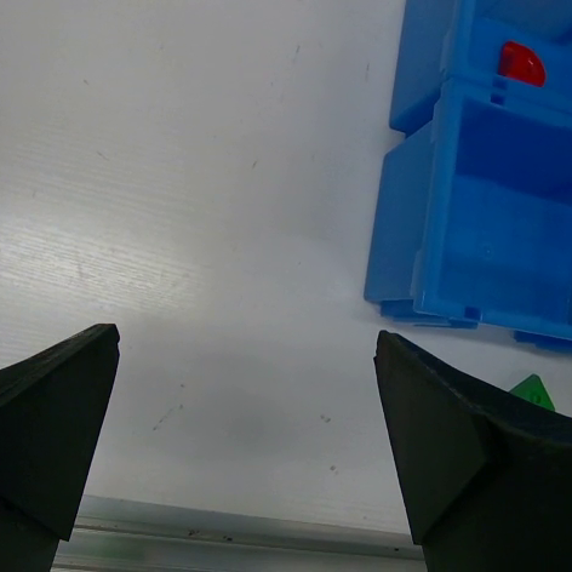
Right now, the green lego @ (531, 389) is 0.367 m from the gripper tips.
